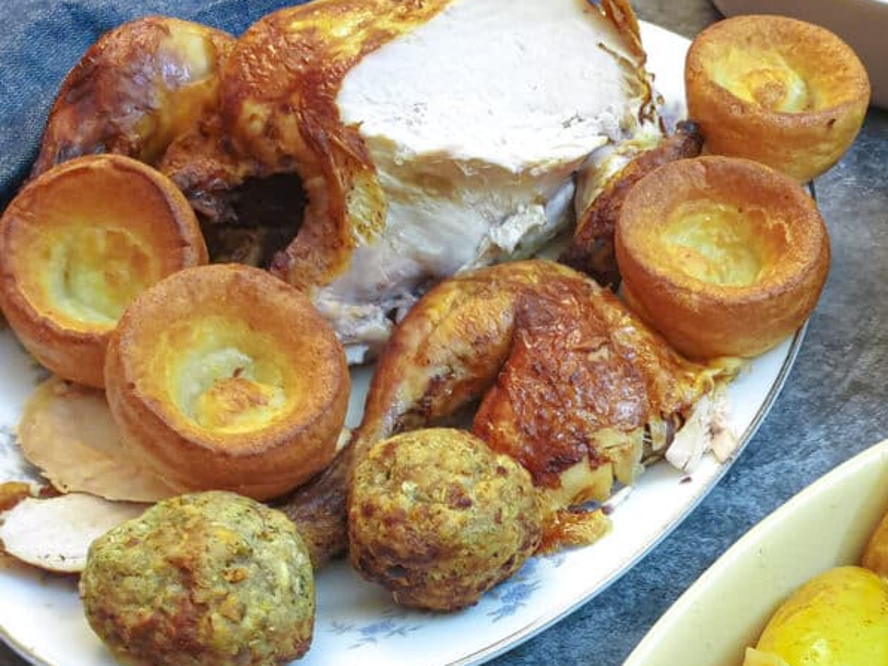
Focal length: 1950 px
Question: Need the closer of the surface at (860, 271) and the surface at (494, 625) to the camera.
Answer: surface at (494, 625)

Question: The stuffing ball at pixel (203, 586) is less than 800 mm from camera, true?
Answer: yes

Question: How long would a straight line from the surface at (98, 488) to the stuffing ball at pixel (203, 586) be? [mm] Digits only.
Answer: 83

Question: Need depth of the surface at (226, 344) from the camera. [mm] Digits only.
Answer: 555

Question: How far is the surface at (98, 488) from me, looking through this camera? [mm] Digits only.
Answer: 557

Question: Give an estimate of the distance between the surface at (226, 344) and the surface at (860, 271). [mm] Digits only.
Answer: 234

